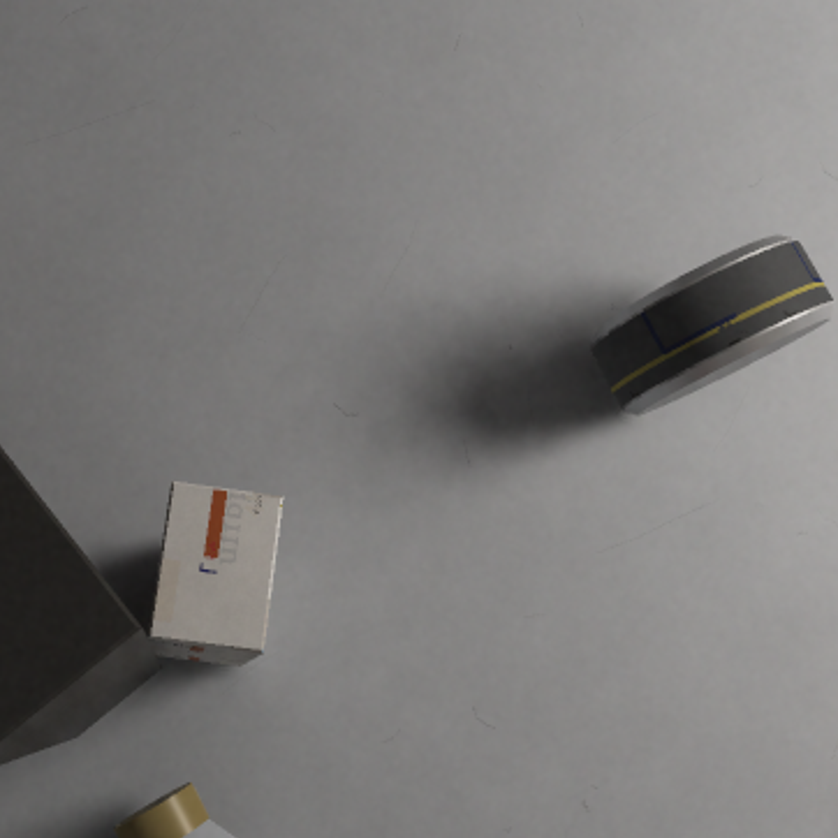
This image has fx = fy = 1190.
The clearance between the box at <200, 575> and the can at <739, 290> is 6 inches.
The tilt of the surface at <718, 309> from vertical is 68°.
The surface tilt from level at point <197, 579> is 0°.
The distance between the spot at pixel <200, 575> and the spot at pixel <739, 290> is 8 inches.
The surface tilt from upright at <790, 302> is 78°.
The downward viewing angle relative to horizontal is 73°.
